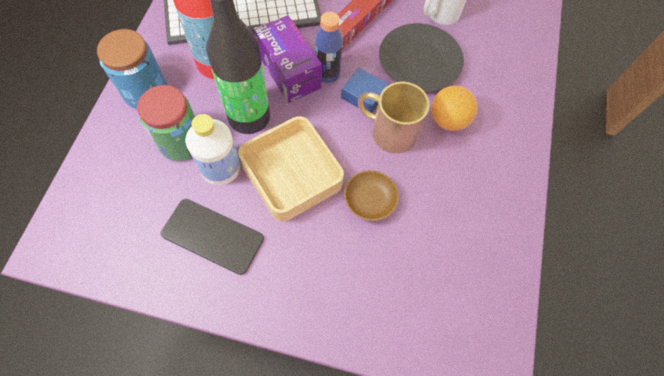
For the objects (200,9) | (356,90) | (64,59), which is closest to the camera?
(200,9)

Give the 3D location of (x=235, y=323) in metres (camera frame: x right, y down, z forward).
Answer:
(-0.144, 0.202, 0.701)

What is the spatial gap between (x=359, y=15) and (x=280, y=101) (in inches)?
9.06

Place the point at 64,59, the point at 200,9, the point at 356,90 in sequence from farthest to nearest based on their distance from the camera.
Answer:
the point at 64,59 → the point at 356,90 → the point at 200,9

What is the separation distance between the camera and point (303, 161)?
0.81 m

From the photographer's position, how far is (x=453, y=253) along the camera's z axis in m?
0.76

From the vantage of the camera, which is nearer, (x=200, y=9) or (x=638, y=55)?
(x=200, y=9)

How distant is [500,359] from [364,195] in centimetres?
32.2

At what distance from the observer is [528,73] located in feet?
2.98

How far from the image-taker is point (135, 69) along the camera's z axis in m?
0.75

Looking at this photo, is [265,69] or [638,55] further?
[638,55]

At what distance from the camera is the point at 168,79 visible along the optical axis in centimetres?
87.4

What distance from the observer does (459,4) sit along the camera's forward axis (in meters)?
0.90

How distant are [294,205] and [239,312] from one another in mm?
180

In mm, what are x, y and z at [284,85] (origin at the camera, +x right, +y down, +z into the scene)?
(-83, -179, 824)

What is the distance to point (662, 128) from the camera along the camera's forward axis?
1819mm

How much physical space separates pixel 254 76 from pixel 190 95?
214mm

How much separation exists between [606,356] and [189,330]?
1.30 meters

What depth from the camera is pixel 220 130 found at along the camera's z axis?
27.61 inches

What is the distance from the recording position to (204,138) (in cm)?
68.5

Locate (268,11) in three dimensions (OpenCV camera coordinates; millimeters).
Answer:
(-126, -348, 929)

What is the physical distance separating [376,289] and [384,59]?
17.07 inches

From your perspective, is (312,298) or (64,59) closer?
(312,298)
